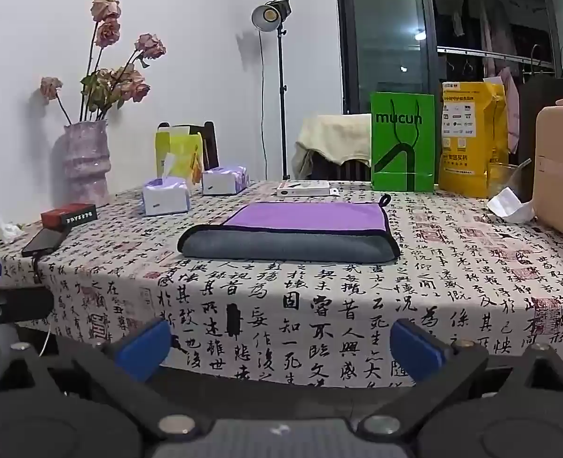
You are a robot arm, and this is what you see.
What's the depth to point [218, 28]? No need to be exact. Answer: Depth: 1.69 meters.
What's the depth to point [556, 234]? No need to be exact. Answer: Depth: 0.49 meters.
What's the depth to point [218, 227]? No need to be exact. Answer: Depth: 0.47 meters.
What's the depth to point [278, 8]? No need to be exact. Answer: Depth: 1.82 meters.
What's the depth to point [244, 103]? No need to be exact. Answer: Depth: 2.05 meters.
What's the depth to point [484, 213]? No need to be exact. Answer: Depth: 0.65 meters.
